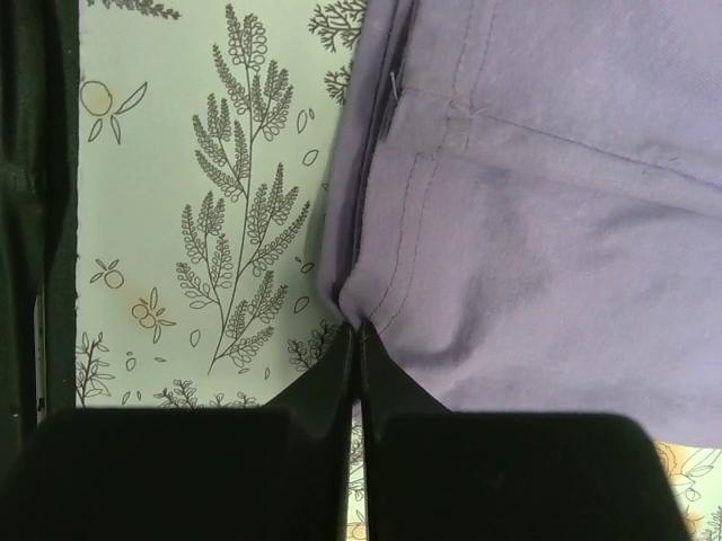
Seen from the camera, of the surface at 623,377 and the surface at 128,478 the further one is the surface at 623,377.
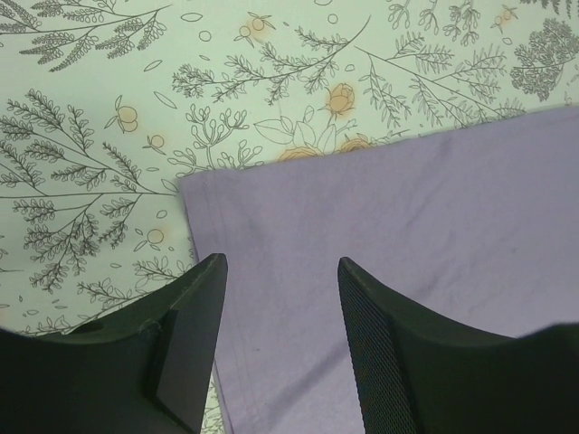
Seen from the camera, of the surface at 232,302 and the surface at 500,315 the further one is the surface at 500,315.
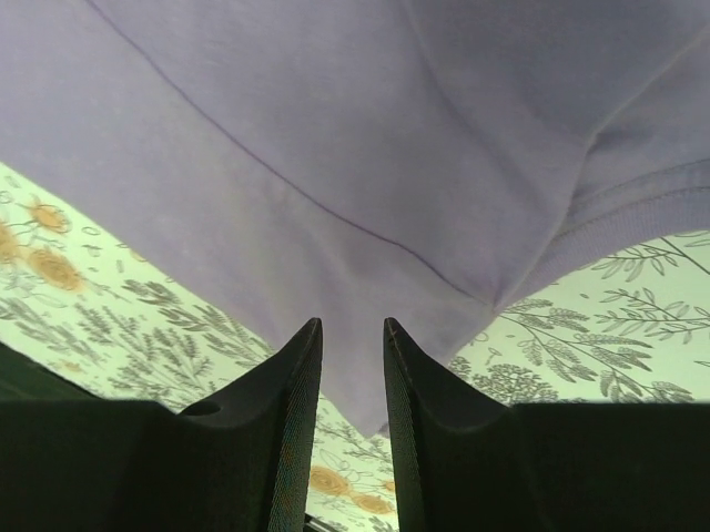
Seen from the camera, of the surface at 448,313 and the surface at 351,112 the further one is the surface at 448,313.
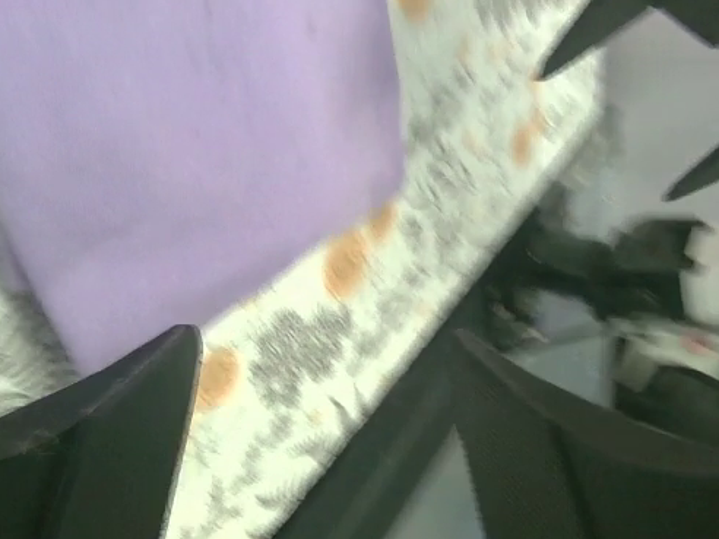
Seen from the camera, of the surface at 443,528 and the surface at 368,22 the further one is the surface at 443,528.
